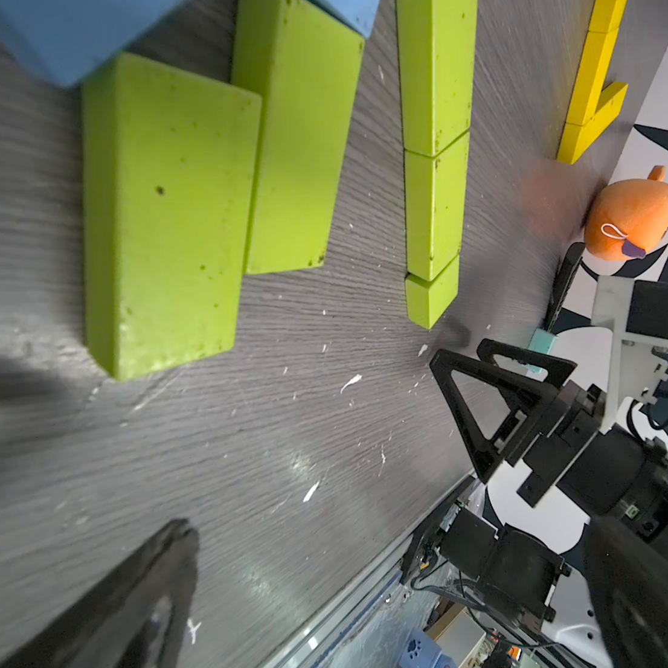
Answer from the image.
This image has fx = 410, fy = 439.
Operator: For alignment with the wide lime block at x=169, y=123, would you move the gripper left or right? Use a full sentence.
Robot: The wide lime block at x=169, y=123 lies to the gripper's left.
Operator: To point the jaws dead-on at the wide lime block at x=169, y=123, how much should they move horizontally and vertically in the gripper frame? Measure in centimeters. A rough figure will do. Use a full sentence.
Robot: Move the gripper 4 cm to the left and 8 cm up.
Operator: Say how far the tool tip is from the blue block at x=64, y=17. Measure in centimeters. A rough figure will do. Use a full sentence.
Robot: The distance separating the blue block at x=64, y=17 from the fingertips is 11 cm.
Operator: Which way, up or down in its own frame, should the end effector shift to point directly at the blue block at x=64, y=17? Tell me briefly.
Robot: You'd move up.
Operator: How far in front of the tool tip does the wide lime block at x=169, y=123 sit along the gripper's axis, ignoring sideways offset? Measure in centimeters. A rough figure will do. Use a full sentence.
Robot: Only counting the approach direction, the wide lime block at x=169, y=123 is forward of the fingertip plane by 2 cm.
